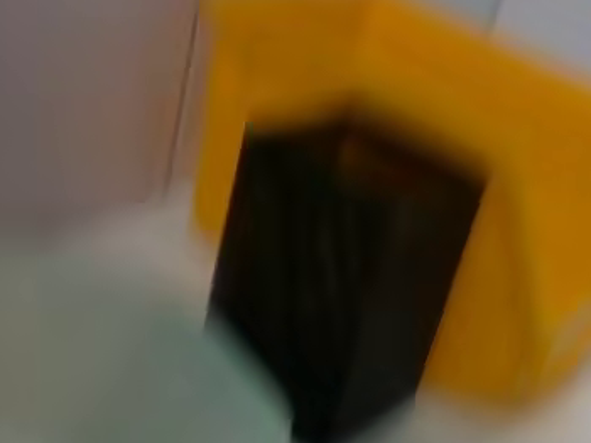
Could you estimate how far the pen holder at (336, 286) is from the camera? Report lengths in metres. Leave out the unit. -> 0.379
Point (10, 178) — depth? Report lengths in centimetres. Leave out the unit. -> 48.0
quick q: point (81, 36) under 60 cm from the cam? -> yes
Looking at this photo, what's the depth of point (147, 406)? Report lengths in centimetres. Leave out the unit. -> 36.4
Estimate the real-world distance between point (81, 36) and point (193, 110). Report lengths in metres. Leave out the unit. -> 0.105
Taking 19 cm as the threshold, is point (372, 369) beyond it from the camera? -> yes
